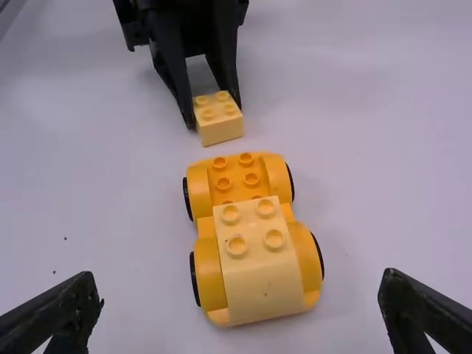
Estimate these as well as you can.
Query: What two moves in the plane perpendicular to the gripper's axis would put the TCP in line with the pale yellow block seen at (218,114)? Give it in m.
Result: left 0.014 meters, up 0.025 meters
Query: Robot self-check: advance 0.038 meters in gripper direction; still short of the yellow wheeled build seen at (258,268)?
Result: no
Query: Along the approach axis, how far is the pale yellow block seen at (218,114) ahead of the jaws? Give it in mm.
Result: 137 millimeters
